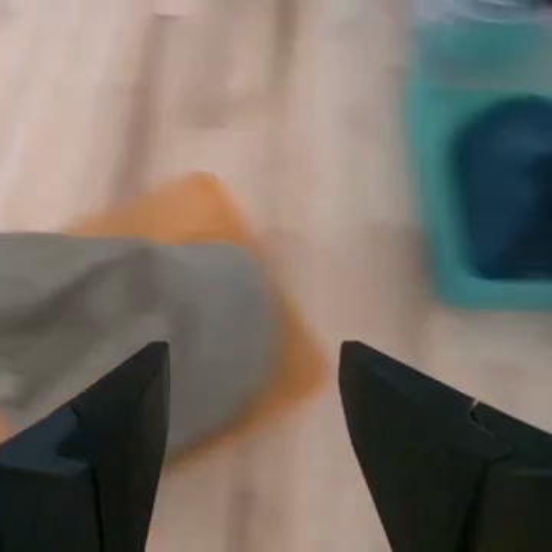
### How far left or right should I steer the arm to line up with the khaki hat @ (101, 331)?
2.9in to the left

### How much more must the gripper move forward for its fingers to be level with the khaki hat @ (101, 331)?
6.2in

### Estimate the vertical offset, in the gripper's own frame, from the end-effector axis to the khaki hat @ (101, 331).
2.6in down

